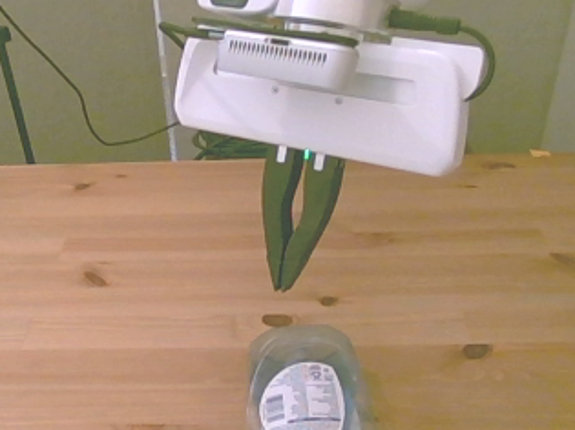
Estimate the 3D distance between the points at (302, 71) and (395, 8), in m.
0.07
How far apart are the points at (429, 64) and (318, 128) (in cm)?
7.9
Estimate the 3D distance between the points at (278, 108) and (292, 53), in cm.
3.6
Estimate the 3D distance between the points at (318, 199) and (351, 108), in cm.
6.5
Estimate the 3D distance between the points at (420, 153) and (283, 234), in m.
0.11
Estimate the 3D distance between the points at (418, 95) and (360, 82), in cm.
3.8
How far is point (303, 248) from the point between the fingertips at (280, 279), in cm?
2.8
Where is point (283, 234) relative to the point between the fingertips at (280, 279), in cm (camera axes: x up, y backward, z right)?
3.2, 1.6, 0.2
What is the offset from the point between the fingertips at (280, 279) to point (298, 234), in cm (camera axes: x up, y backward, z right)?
3.2, 2.1, 1.1
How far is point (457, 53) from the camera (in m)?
0.42
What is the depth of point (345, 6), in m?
0.42
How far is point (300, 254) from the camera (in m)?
0.49
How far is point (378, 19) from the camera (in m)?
0.43
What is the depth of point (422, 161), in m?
0.43
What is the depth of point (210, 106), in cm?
49.2
